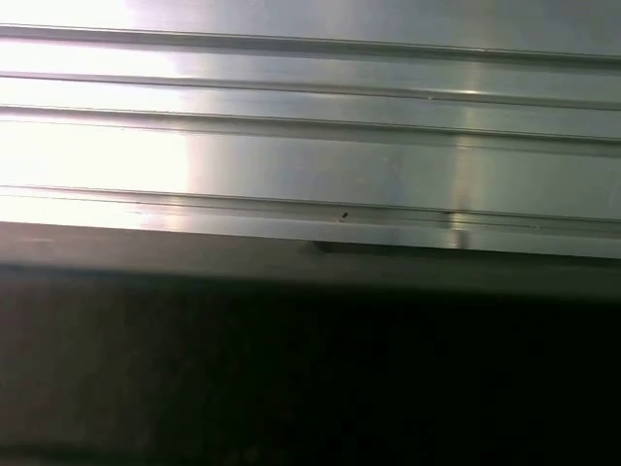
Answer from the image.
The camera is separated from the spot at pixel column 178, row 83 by 18.9 centimeters.
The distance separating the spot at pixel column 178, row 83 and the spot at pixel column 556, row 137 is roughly 18.6 centimeters.
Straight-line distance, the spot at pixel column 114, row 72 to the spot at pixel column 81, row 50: 2.0 centimeters.
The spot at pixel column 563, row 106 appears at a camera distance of 18.2 centimeters.
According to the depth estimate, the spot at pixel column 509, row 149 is 18.3 centimeters from the camera.
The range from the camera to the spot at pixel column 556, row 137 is 18.2 centimeters.
